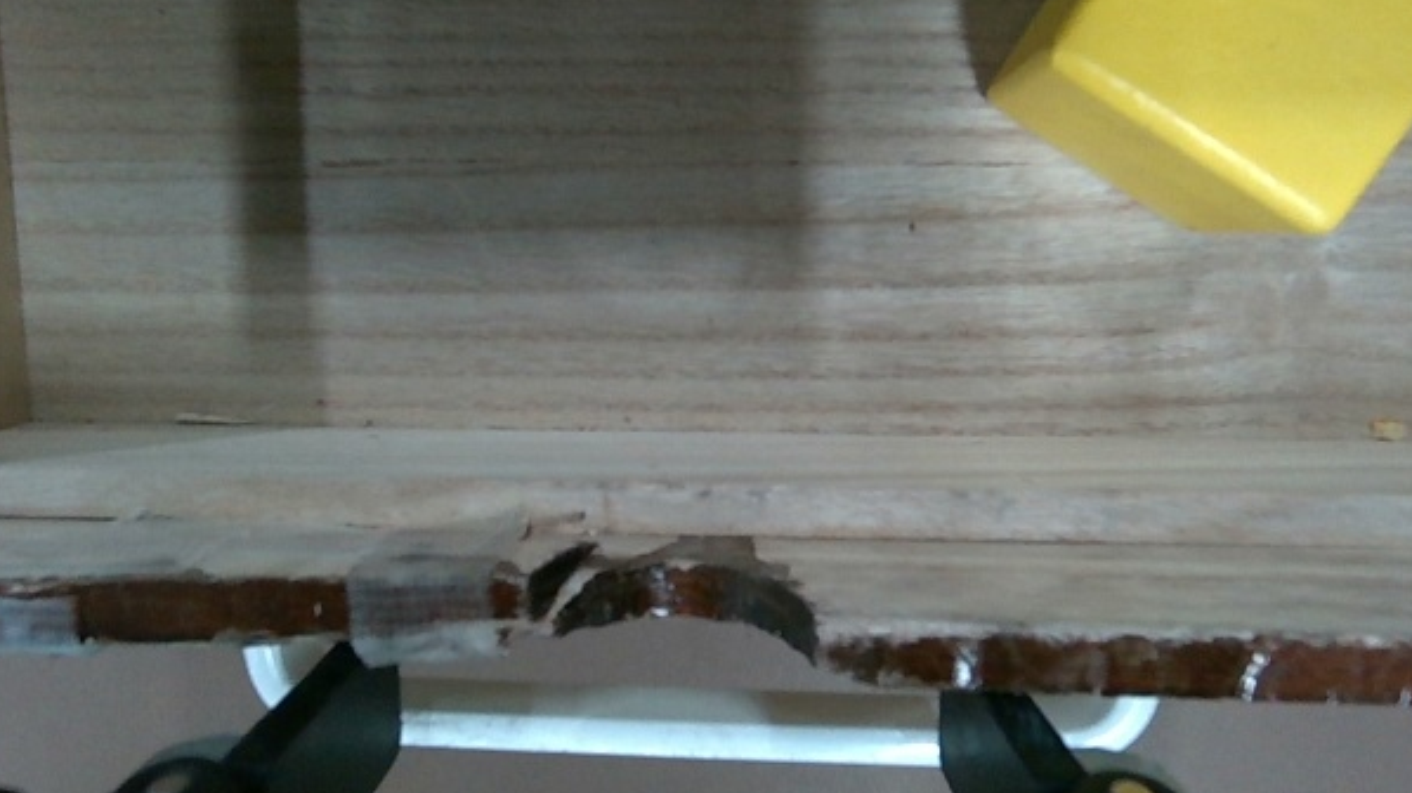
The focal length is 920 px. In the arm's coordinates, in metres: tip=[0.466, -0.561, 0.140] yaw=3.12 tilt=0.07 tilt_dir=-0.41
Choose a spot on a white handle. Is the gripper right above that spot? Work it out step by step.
White handle: pixel (702, 721)
Going straight down, the gripper lands at: (691, 609)
Gap right in the image ~ 0.004 m
Gap up in the image ~ -0.014 m
Image right, in the arm's axes = (cos(yaw), sin(yaw)) = (cos(3.12), sin(3.12)) = (-1.000, 0.022)
Image up, in the arm's axes = (-sin(yaw), cos(yaw)) = (-0.022, -1.000)
Move = gap right * image right + gap up * image up = 0.004 * (-1.000, 0.022) + (-0.014) * (-0.022, -1.000) = (-0.004, 0.014) m
Target = tip + move = (0.466, -0.561) + (-0.004, 0.014) = (0.462, -0.547) m
Distance to move = sqrt((-0.004)**2 + 0.014**2) = 0.015 m
Lined up (within 0.02 m)? 0.015 < 0.02, so yes
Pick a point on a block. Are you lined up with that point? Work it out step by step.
Block: pixel (1231, 60)
Going straight down, the gripper lands at: (691, 609)
Gap right in the image ~ 0.089 m
Gap up in the image ~ 0.103 m
Image right, in the arm's axes = (cos(yaw), sin(yaw)) = (cos(3.12), sin(3.12)) = (-1.000, 0.022)
Image up, in the arm's axes = (-sin(yaw), cos(yaw)) = (-0.022, -1.000)
Move = gap right * image right + gap up * image up = 0.089 * (-1.000, 0.022) + 0.103 * (-0.022, -1.000) = (-0.091, -0.101) m
Target = tip + move = (0.466, -0.561) + (-0.091, -0.101) = (0.375, -0.662) m
Distance to move = sqrt((-0.091)**2 + (-0.101)**2) = 0.136 m
Lined up (within 0.02 m)? 0.136 >= 0.02, so no
